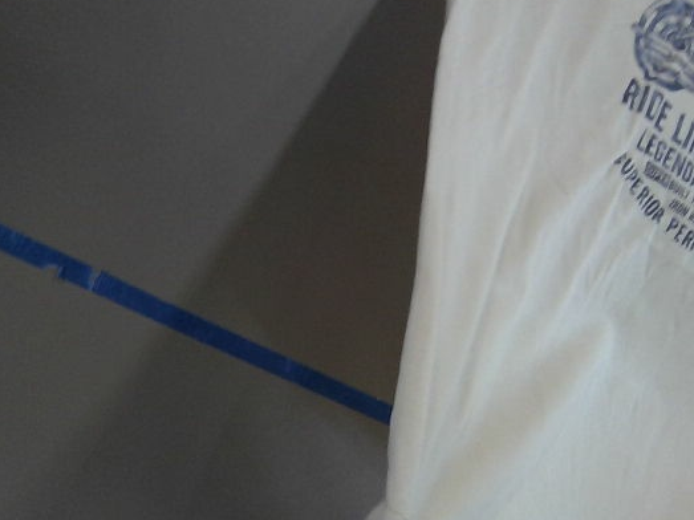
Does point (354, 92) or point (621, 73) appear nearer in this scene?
point (354, 92)

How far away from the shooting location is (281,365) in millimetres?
300

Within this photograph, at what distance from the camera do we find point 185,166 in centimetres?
28.2

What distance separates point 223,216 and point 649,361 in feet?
0.813

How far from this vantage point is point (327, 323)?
1.007 feet

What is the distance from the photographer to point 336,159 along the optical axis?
0.302m

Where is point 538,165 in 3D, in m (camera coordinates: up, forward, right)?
(0.046, 0.306, 0.094)

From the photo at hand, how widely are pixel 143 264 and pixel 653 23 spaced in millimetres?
295

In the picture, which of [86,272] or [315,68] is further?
[315,68]

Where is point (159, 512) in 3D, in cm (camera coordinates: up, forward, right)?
(-11.9, 28.6, -8.8)

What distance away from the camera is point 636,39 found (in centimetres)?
33.7

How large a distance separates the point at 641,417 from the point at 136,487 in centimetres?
27.2

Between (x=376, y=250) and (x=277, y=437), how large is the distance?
10.5cm

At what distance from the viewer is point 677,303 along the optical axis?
35.5cm

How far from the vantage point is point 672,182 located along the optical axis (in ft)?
1.133

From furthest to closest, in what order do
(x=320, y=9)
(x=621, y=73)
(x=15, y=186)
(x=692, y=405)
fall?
(x=692, y=405)
(x=621, y=73)
(x=320, y=9)
(x=15, y=186)

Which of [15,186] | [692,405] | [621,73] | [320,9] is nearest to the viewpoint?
[15,186]

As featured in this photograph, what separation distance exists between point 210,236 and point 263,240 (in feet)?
0.082

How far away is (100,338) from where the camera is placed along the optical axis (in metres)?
0.274

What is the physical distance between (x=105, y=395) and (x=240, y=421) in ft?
0.208

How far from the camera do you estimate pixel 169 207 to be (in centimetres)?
28.2

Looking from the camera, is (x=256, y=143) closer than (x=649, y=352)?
Yes

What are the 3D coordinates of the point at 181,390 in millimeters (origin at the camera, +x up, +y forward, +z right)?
(-61, 285, -78)
